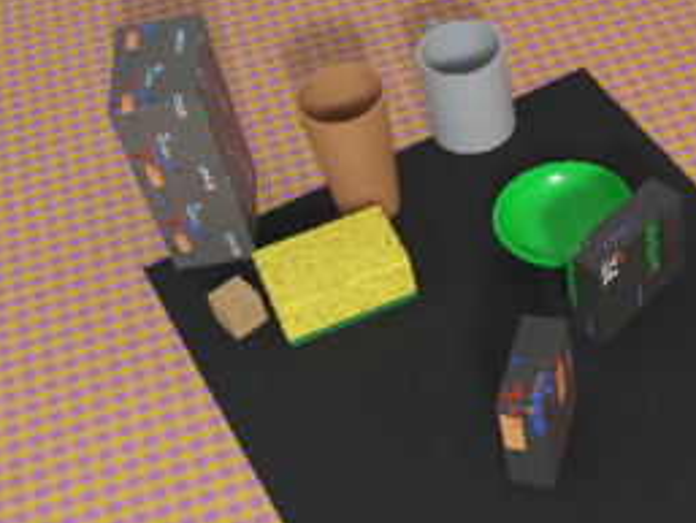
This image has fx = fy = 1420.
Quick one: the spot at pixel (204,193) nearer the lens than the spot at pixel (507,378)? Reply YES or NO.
NO.
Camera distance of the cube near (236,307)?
101.2 cm.
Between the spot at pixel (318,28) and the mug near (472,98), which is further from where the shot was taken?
The spot at pixel (318,28).
